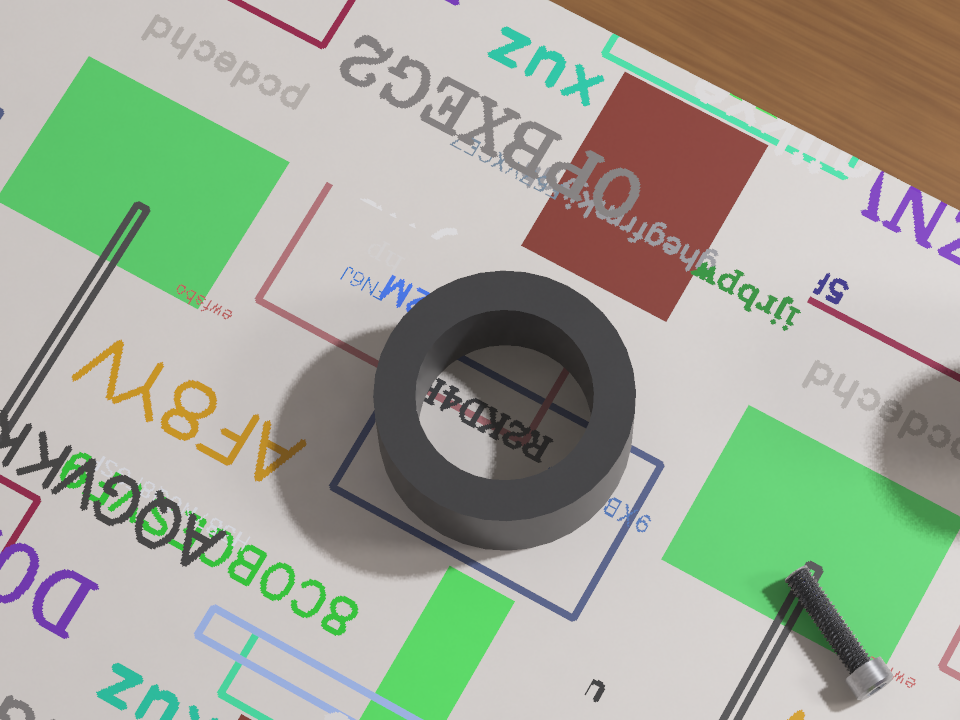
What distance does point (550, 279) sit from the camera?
1.459 m

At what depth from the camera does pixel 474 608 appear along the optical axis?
146.3 centimetres

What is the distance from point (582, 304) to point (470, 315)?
48 millimetres

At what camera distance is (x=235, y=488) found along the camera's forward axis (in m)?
1.482

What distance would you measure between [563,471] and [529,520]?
0.083ft

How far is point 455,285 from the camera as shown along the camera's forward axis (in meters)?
1.459

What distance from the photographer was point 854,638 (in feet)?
4.740

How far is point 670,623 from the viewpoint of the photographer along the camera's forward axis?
146.0 centimetres

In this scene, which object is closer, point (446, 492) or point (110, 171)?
point (446, 492)

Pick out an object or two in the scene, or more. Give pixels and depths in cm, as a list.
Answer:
- bolt (840, 637): 144.3 cm

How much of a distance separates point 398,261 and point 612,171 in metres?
0.105

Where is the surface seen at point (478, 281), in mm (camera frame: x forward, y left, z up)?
(1459, 1, 34)

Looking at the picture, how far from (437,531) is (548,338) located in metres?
0.097

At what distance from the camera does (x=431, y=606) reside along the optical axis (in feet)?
4.803

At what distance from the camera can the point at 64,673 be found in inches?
57.35

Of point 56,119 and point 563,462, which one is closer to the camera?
point 563,462

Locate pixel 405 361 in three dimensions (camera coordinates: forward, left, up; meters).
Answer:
(1.448, 0.032, -0.001)
